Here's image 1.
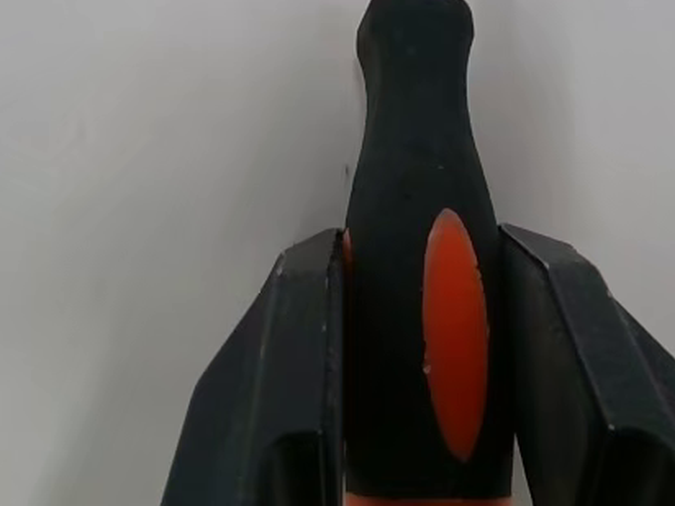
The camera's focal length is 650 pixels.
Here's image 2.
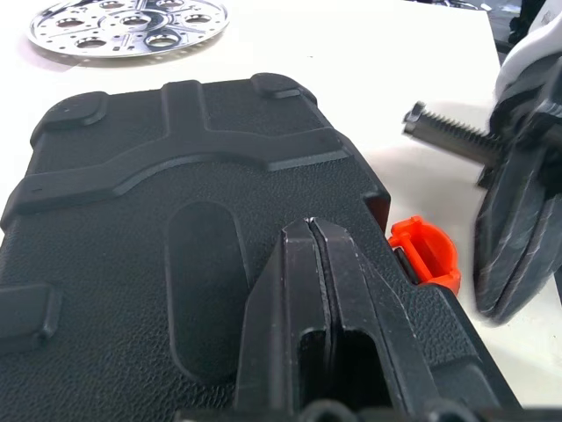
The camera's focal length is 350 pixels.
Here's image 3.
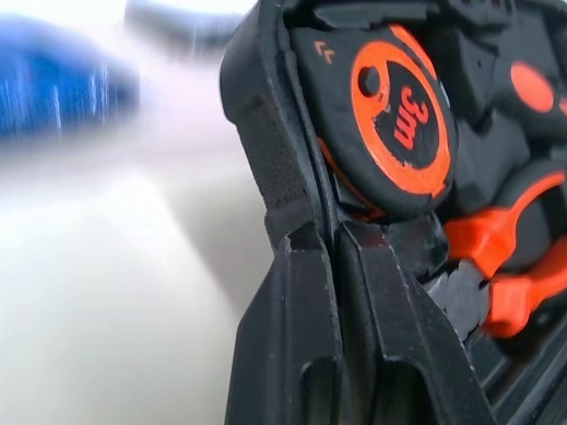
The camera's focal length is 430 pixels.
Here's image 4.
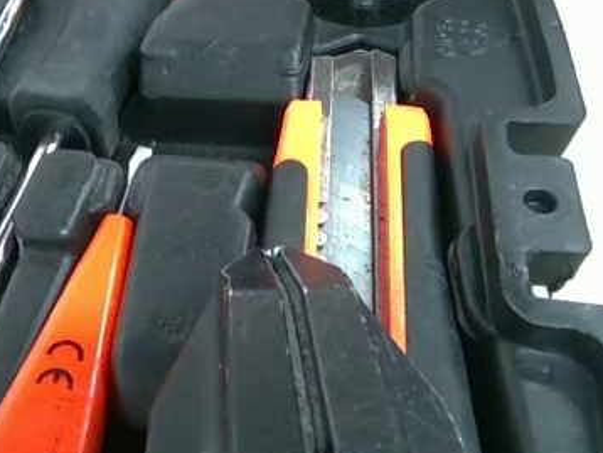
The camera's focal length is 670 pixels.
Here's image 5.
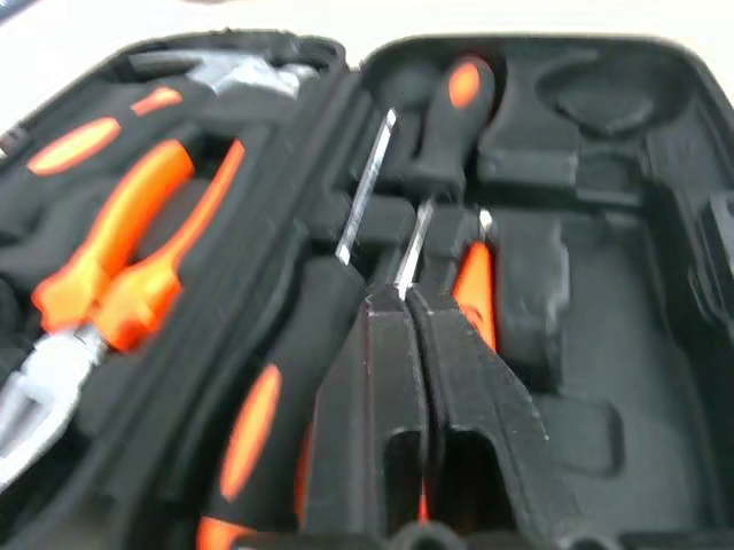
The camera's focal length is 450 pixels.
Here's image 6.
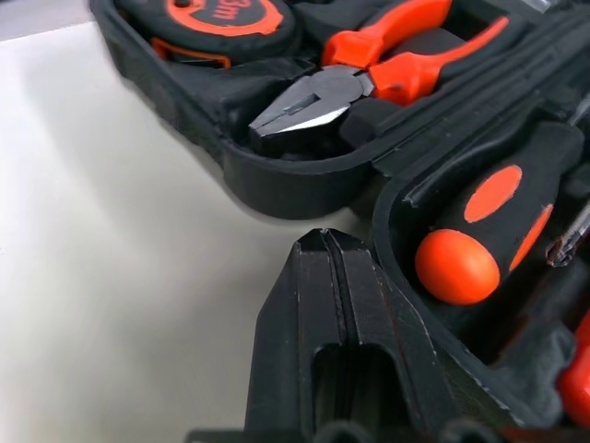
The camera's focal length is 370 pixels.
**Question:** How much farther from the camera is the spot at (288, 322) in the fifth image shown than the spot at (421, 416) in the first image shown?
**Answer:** 42 mm

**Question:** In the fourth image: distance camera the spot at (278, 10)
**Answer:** 138 mm

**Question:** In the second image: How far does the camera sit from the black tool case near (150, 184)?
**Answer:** 120 mm

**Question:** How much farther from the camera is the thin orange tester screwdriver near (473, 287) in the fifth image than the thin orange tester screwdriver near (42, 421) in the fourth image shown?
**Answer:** 37 mm

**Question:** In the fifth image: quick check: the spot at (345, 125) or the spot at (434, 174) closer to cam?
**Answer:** the spot at (434, 174)

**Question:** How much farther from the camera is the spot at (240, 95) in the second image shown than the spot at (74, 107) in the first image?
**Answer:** 49 mm

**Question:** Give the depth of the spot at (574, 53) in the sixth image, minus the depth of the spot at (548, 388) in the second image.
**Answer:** 20 mm

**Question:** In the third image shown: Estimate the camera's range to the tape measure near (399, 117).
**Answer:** 118 mm

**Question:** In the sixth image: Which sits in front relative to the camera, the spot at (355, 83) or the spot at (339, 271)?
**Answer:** the spot at (339, 271)

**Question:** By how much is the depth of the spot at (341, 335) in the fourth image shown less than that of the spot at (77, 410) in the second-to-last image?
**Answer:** 41 mm

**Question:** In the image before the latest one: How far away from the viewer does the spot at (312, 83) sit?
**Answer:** 189 mm

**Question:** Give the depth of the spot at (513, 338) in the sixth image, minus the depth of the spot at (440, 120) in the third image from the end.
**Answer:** -31 mm

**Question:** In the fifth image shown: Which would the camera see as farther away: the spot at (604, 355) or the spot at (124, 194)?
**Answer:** the spot at (124, 194)

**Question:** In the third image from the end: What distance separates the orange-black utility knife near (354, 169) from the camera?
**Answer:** 117 mm

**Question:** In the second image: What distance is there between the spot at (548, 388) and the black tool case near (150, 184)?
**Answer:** 159 mm

